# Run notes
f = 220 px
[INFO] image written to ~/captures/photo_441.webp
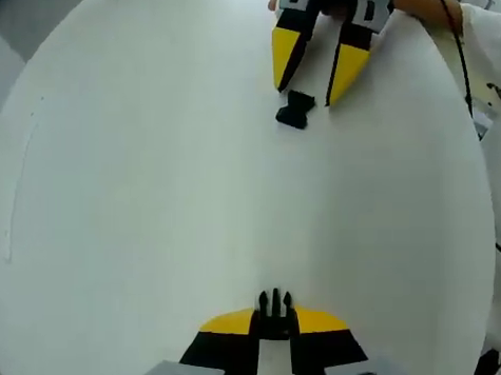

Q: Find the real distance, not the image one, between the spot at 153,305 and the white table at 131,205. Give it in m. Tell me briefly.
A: That's roughly 0.077 m.
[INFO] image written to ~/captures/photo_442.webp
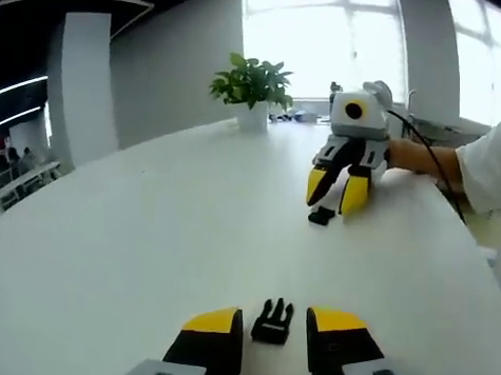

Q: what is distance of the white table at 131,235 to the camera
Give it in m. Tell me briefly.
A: About 0.241 m.
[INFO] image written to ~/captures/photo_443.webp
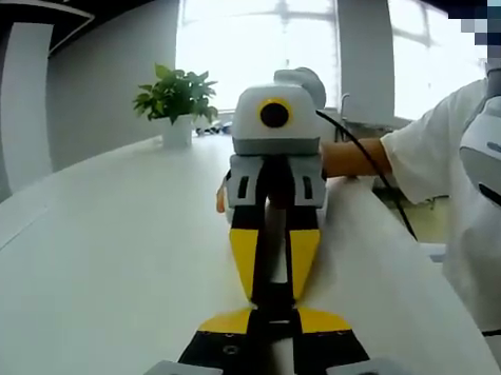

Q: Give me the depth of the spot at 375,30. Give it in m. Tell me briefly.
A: It's roughly 1.696 m from the lens.
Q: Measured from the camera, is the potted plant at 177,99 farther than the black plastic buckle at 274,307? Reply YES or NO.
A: YES
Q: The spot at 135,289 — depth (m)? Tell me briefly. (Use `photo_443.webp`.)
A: 0.151 m or so.
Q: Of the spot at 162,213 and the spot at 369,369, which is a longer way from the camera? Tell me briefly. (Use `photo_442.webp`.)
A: The farther one is the spot at 162,213.
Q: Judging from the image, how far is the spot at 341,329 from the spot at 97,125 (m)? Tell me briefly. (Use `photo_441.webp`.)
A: 0.261 m or so.
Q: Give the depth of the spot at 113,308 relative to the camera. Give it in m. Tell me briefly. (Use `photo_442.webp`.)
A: Somewhere near 0.136 m.
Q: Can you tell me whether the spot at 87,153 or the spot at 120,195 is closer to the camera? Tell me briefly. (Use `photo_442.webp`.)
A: the spot at 120,195
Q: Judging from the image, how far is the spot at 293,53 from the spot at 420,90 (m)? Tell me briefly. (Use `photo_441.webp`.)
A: Around 0.131 m, point to point.
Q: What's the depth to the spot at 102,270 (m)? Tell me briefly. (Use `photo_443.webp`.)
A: 0.170 m.
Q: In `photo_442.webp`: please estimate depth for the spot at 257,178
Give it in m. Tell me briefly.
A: It's 0.381 m away.
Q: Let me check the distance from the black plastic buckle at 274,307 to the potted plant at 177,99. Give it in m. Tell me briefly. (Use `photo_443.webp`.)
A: 0.875 m or so.
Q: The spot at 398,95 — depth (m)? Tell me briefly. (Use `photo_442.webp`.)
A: Approximately 1.766 m.
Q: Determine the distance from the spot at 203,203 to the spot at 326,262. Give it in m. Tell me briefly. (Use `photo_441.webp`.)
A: Roughly 0.088 m in a straight line.
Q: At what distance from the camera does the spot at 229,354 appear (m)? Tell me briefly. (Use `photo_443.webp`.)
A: 0.065 m from the camera.
